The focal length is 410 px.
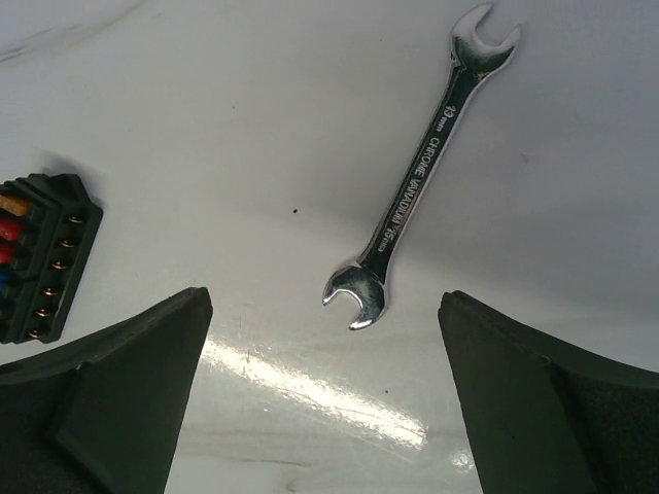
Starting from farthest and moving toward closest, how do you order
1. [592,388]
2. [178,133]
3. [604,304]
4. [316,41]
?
[178,133], [316,41], [604,304], [592,388]

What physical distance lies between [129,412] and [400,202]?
142 millimetres

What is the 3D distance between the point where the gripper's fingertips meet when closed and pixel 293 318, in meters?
0.07

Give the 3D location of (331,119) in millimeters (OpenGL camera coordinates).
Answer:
(-1, 64, -199)

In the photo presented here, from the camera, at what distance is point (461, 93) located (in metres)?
0.18

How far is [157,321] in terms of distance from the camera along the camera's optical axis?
106mm

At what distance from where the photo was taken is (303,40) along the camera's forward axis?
19.8cm

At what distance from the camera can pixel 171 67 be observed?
0.718 ft

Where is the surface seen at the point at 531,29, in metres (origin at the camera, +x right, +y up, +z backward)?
(0.086, 0.095, -0.172)

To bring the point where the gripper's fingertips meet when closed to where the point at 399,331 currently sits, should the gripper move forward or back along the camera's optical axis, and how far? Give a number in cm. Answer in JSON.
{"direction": "forward", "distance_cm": 5.3}

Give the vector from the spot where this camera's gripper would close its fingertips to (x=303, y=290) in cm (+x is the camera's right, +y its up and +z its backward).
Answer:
(-1.0, -0.4, -6.4)

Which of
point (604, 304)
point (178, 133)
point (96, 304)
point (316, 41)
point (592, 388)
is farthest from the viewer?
point (96, 304)

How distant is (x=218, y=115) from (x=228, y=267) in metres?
0.08

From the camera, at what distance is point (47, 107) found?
9.57 inches

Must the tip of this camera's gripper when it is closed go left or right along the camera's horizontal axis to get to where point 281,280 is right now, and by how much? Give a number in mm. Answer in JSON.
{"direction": "left", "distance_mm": 21}

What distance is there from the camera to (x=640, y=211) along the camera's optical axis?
170mm

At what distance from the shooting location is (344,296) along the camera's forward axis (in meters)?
0.21

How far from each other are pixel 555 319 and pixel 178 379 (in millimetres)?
160

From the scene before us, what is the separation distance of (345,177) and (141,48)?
0.450 ft

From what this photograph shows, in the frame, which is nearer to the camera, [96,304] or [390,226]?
[390,226]

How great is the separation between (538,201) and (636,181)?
39mm

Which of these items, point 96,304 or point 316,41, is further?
point 96,304

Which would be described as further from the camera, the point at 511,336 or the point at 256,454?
the point at 256,454

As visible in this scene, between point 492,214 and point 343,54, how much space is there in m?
0.10

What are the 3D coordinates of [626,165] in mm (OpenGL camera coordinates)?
(124, 36, -169)

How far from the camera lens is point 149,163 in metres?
0.23

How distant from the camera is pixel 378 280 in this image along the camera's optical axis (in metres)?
0.20
